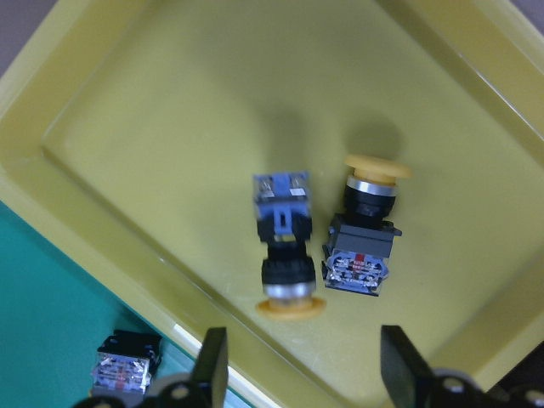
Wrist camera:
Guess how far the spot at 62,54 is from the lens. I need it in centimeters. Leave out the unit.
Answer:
22
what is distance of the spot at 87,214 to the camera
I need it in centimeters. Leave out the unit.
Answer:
24
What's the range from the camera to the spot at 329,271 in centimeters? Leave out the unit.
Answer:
23
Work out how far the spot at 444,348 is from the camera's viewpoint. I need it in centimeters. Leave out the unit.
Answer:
26
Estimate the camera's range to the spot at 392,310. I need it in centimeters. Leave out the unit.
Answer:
26
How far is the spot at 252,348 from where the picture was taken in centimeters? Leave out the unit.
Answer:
25
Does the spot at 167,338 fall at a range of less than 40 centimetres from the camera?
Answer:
Yes.
